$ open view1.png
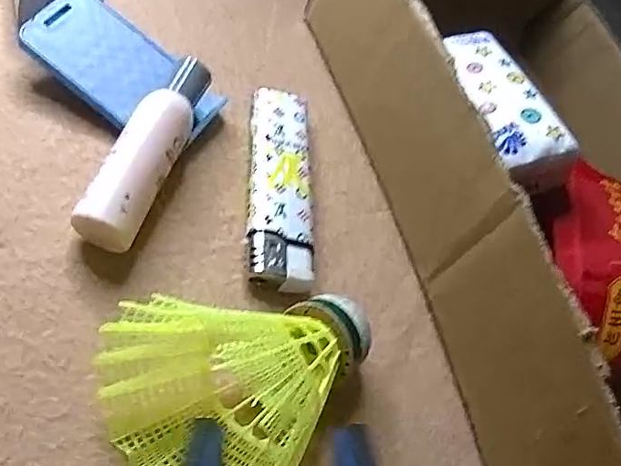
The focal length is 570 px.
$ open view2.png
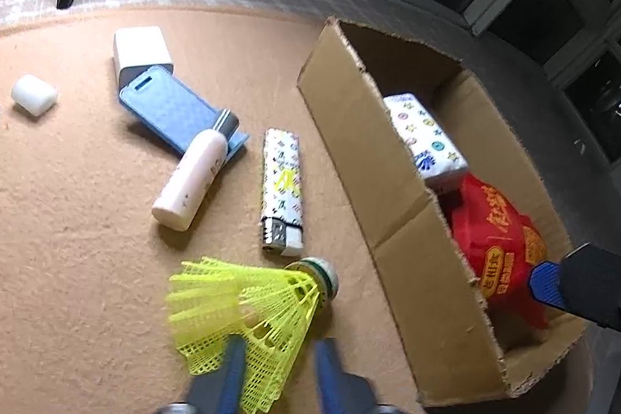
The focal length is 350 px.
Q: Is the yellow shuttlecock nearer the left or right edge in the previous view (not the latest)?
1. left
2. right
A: 1
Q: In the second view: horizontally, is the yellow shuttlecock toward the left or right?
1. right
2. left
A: 2
